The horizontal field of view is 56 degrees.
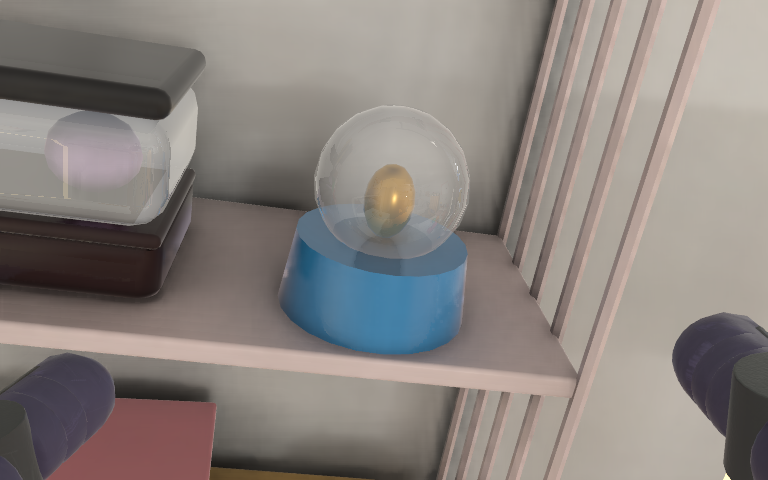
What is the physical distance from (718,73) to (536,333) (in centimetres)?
18.0

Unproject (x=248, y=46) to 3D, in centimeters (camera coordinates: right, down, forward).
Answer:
(-6.5, -9.3, 34.3)

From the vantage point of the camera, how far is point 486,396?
38.6cm

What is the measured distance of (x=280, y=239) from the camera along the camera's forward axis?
13.23 inches

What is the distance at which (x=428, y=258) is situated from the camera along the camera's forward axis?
10.63 inches

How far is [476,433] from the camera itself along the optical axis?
395 mm

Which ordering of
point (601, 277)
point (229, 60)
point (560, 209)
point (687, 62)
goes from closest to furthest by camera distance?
point (687, 62) → point (560, 209) → point (229, 60) → point (601, 277)

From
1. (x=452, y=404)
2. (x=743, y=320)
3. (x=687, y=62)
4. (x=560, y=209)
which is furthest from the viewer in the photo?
(x=452, y=404)

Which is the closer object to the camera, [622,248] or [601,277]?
[622,248]

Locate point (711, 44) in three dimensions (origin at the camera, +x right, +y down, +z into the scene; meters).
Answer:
(0.165, -0.098, 0.360)

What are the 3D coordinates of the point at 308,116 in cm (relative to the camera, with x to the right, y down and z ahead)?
(-3.8, -6.2, 35.9)

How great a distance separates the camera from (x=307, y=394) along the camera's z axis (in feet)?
1.401

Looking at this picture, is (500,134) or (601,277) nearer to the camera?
(500,134)

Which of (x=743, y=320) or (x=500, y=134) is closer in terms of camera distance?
(x=743, y=320)

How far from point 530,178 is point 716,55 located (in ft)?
0.362

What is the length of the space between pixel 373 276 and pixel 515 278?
0.111m

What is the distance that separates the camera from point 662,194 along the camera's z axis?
15.42 inches

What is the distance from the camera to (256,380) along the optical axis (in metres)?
0.420

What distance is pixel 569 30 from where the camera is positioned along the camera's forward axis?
35.2 centimetres

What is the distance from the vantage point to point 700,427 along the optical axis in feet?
1.511

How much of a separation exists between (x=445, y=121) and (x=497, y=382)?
6.02 inches

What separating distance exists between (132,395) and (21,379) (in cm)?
31.1

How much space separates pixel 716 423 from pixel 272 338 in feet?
0.554
